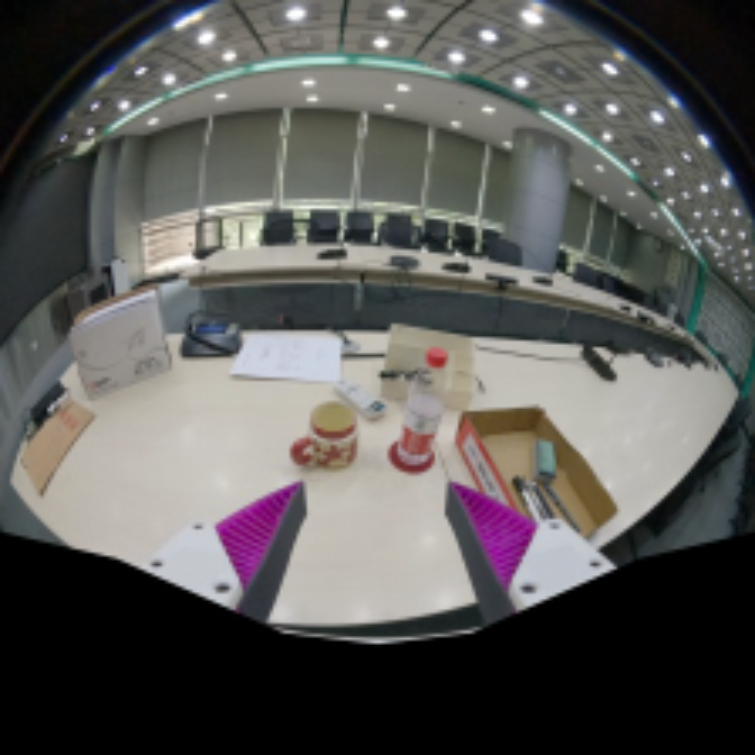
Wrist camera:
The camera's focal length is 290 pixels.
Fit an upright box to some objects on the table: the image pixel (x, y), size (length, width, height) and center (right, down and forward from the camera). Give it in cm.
1. red patterned mug: [331, 443], [11.1, 7.2, 9.3], [-9.6, 11.2, 50.4] cm

